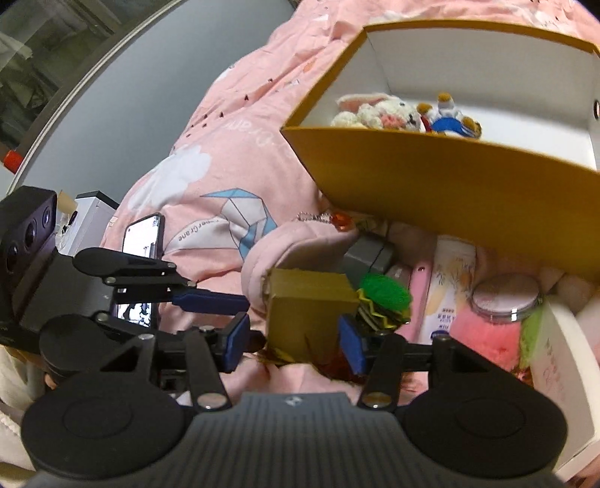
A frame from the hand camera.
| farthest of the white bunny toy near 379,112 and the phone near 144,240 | the phone |
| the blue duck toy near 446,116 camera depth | 23 centimeters |
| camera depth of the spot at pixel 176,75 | 117 centimeters |
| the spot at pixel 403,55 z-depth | 27 centimeters |
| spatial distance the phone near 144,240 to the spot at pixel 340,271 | 22 centimeters |
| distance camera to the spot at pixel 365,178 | 22 centimeters |
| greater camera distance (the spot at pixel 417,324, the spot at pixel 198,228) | the spot at pixel 198,228 |
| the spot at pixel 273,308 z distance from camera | 17 centimeters |
